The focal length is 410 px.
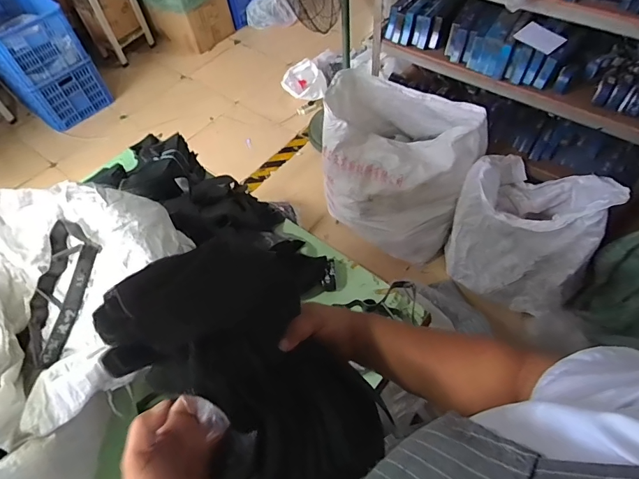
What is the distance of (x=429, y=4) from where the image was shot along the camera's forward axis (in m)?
1.453

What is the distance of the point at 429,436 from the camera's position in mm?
307

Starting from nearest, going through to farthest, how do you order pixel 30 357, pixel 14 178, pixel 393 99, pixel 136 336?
pixel 136 336 < pixel 30 357 < pixel 393 99 < pixel 14 178

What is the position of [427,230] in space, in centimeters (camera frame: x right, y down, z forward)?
(47.3, -3.8, 175.2)

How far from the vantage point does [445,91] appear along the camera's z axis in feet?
5.841

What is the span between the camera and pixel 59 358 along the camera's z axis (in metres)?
0.723

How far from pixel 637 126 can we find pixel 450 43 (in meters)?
0.690

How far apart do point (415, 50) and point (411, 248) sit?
2.708ft

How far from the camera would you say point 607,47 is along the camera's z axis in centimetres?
127.3

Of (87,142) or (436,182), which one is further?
(87,142)

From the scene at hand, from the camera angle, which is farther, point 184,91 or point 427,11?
point 184,91

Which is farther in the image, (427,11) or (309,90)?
(309,90)

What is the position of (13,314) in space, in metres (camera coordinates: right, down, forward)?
(-0.592, 0.146, 0.806)

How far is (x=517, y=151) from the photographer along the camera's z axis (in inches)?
63.43

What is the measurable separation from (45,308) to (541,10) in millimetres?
1536

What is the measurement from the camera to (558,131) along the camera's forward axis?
1491 mm

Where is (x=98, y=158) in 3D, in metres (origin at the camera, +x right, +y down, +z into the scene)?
(-1.276, -0.470, 2.386)

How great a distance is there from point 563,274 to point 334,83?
111.7cm

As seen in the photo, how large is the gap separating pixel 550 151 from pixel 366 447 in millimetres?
1554

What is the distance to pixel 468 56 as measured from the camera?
1.378m

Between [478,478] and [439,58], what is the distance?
59.27 inches

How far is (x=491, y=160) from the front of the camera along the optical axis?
1460 millimetres

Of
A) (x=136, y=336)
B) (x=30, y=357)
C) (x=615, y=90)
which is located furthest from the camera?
(x=615, y=90)
